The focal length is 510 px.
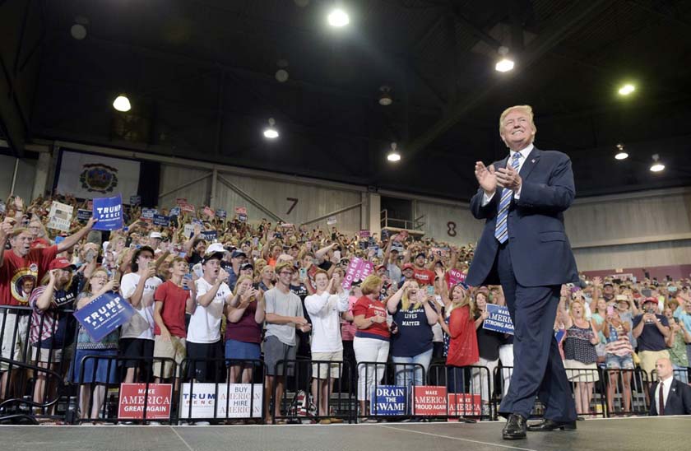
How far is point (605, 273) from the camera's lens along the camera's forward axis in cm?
2269

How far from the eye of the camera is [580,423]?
126 inches

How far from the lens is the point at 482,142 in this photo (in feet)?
77.0

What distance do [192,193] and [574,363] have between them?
1554cm

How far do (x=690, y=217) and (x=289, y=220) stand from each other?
1710 cm

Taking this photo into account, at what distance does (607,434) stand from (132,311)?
4.36 m

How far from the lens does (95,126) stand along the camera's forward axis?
18016mm

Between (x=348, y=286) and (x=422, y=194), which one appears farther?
(x=422, y=194)

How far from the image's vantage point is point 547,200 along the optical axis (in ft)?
8.69

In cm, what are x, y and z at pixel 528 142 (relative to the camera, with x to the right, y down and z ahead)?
(109, -49, 304)

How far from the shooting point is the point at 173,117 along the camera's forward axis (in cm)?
1927

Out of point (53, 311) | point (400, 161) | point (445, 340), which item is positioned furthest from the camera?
point (400, 161)

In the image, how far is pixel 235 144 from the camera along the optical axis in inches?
799

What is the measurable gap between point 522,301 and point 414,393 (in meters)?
3.19

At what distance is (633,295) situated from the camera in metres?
11.6

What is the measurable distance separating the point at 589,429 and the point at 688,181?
23.4m

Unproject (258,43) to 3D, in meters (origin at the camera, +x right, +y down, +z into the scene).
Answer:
(-3.09, -6.48, 18.08)

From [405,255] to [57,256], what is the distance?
6687 mm

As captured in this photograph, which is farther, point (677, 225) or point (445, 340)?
point (677, 225)

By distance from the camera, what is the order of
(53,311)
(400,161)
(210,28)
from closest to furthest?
(53,311) → (210,28) → (400,161)

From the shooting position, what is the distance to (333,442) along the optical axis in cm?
204

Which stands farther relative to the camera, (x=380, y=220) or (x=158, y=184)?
(x=380, y=220)

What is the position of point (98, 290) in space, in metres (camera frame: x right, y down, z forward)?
(-2.75, 0.73, 5.66)
